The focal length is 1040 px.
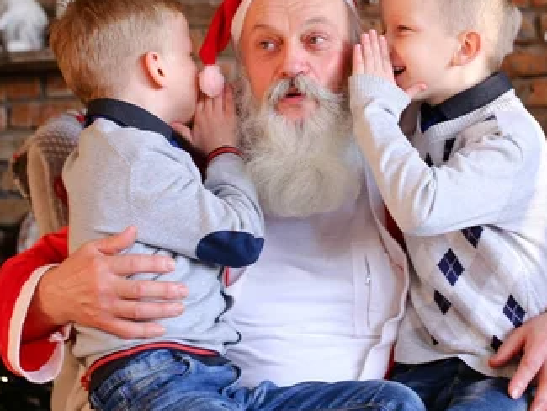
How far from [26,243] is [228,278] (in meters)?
1.67

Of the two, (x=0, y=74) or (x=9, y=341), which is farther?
(x=0, y=74)

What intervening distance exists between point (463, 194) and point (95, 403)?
2.12 ft

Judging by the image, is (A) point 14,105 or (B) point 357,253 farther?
(A) point 14,105

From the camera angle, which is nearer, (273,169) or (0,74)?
(273,169)

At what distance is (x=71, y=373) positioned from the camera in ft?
7.30

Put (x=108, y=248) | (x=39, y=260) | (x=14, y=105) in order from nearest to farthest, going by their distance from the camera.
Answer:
(x=108, y=248), (x=39, y=260), (x=14, y=105)

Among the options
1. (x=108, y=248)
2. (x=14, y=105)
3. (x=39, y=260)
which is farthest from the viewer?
(x=14, y=105)

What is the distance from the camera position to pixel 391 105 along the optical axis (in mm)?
1675

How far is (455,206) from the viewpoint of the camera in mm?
1572

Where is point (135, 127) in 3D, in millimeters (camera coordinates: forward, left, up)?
(1662, 219, 125)

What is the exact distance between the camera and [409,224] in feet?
5.19

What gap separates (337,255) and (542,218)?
369 mm

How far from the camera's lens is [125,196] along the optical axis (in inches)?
63.1

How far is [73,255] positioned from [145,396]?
287mm

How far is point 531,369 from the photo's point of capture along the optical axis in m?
1.61

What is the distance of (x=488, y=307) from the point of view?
1.67m

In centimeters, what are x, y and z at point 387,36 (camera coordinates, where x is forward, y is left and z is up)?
(183, -20, 30)

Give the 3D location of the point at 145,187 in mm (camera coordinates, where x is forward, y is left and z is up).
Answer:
(1592, 194, 27)

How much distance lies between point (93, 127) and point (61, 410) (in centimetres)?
79

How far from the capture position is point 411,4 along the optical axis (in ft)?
5.88

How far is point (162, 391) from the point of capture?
153 centimetres

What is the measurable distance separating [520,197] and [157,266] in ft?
1.93
